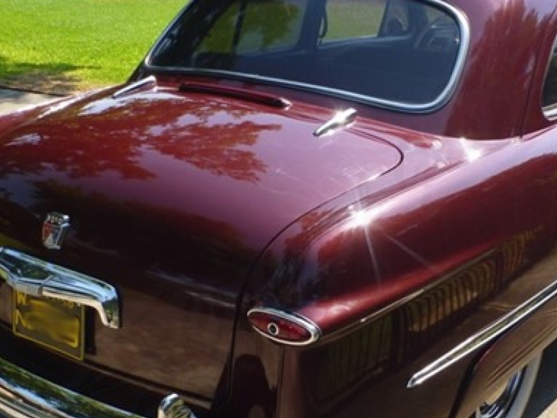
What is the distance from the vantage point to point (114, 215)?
2.36 metres

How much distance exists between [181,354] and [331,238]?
1.70ft

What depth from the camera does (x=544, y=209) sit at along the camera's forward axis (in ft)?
9.48

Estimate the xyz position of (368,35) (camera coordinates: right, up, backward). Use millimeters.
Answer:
(365, 701, -3486)

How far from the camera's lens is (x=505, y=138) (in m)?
2.88

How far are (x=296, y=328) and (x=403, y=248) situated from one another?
419 millimetres

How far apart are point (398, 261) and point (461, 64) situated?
3.18ft

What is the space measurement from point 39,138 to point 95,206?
51 cm

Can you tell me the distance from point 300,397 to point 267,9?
1965 millimetres

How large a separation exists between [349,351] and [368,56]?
4.55ft

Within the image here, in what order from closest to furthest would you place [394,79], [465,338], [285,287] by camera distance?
1. [285,287]
2. [465,338]
3. [394,79]

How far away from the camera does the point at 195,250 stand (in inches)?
88.2

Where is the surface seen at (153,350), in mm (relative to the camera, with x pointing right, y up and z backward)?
(-340, -385, -2351)

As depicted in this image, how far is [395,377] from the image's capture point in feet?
7.58

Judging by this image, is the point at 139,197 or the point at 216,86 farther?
the point at 216,86

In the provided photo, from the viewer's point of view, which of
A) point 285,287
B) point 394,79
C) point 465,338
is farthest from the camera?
point 394,79

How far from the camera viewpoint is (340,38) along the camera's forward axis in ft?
11.8

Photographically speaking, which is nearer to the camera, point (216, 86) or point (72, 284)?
point (72, 284)

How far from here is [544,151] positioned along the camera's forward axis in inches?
116

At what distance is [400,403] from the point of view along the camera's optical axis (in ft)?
7.71

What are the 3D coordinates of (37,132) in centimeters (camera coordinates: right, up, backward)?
(-79, 25, -286)

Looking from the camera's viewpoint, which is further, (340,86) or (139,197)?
(340,86)

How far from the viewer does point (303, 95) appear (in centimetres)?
310
